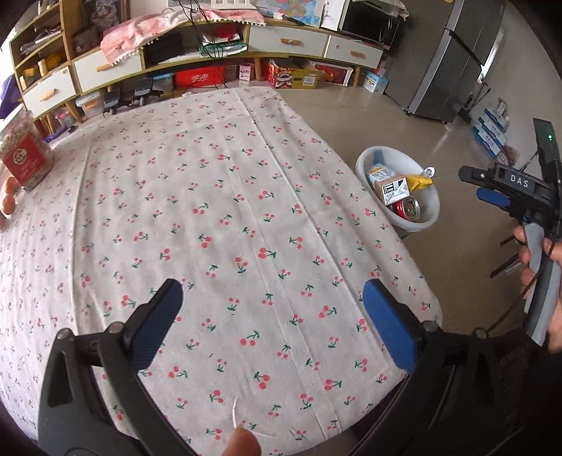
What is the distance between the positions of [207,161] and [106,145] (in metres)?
0.201

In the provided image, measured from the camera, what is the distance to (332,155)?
327 mm

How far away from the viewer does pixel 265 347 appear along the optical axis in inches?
6.78

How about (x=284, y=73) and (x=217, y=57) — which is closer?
(x=217, y=57)

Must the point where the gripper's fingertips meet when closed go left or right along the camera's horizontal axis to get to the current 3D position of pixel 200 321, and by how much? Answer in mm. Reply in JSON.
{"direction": "left", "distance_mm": 67}

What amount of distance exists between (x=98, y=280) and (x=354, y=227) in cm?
31.0

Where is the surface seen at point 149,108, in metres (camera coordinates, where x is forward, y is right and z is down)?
(0.335, -0.243, -0.222)

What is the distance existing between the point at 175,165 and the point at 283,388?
0.964 ft

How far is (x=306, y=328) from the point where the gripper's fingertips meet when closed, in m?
0.093

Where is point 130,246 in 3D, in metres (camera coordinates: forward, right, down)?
(0.203, -0.158, 0.029)

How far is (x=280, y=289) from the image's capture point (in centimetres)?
20.4

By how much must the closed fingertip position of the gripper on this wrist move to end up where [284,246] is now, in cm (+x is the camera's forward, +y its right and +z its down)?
(9.8, 1.3, -0.8)

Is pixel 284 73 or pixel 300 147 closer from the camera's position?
pixel 300 147

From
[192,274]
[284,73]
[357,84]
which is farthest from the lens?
[357,84]

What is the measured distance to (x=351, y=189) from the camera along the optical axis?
29.3cm

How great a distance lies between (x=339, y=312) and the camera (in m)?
0.196

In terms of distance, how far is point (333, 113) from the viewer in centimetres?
100.6

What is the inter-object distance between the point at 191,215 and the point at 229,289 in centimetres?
9.6

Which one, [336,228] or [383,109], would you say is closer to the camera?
[336,228]

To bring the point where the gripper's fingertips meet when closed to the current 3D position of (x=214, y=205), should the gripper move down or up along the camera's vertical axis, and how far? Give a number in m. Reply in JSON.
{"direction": "up", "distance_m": 0.053}

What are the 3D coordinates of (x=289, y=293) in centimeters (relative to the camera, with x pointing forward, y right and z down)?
(20.2, 1.7, 7.1)

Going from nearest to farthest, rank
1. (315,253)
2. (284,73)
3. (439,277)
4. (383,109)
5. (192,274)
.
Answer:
(192,274) → (315,253) → (439,277) → (284,73) → (383,109)

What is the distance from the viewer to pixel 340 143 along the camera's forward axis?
33.86 inches

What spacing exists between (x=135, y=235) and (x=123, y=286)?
0.199ft

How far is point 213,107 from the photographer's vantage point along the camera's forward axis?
1.141ft

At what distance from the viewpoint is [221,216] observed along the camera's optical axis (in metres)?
0.238

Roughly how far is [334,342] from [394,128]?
130.3cm
